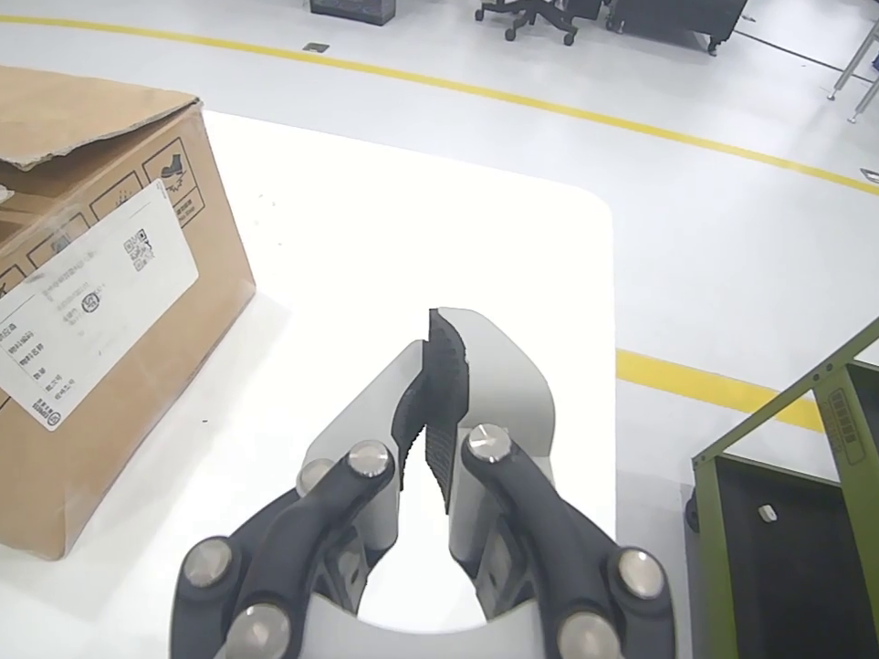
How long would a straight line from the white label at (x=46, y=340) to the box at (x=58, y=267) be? 1.4 in.
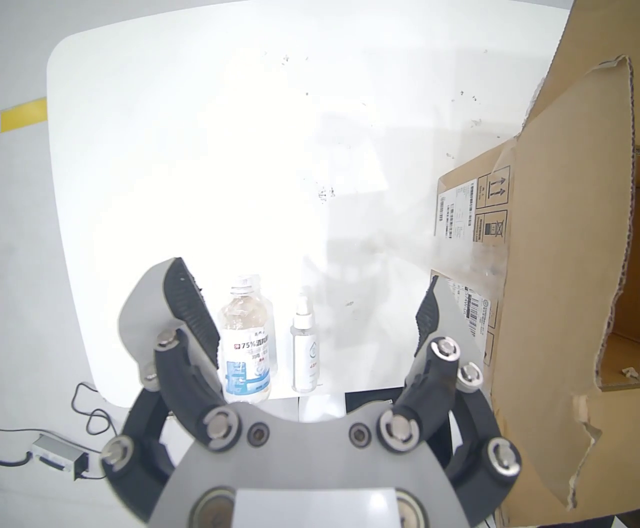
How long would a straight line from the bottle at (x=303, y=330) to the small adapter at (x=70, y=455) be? 58.9 in.
